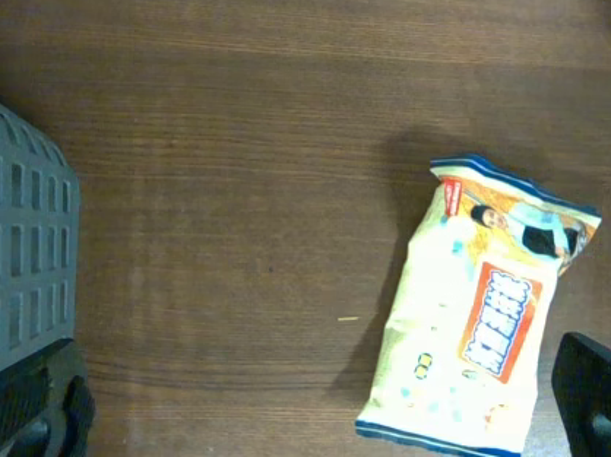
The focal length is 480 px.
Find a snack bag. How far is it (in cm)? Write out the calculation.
Location: (502, 237)
Opposite edges: (398, 289), (541, 331)
Apparent size = √((541 − 398)² + (331 − 289)²) = 149 px
Actual size ≈ 10.8 cm
Distance from the camera = focal length × actual size / apparent size = 480 × 10.8 / 149 = 34.8 cm
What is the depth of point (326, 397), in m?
0.367
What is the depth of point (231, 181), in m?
0.380
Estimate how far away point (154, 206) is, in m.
0.374
